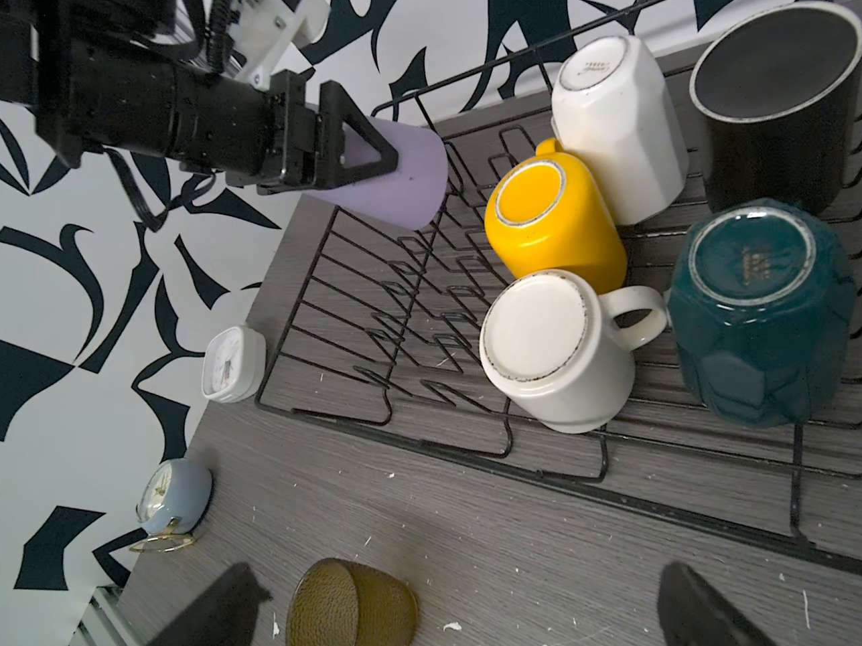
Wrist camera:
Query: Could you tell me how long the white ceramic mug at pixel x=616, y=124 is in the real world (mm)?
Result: 125 millimeters.
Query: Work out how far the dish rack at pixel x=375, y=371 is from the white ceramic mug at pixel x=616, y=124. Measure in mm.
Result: 335 millimeters.
